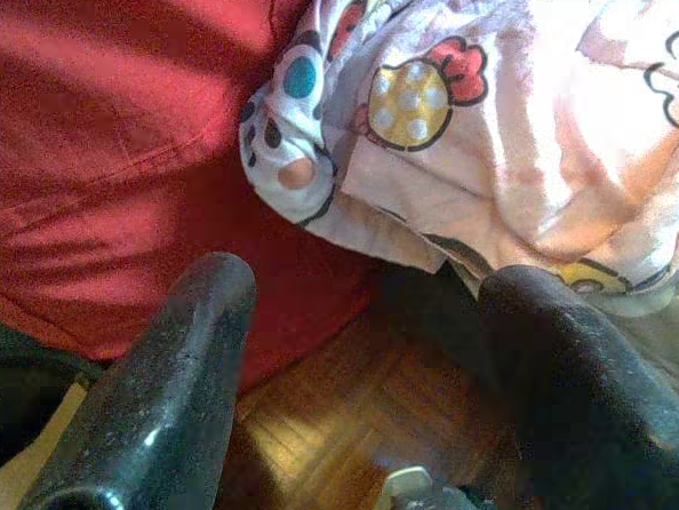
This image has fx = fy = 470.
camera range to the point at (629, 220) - 0.260 metres.
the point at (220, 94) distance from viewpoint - 0.294 metres.
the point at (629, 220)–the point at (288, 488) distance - 0.526 metres.
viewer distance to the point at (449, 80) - 0.286 metres.
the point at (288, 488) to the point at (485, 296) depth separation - 0.495 metres.
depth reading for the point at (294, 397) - 0.647 metres.
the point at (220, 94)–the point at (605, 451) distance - 0.289 metres.
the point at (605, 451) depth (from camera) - 0.061 metres.
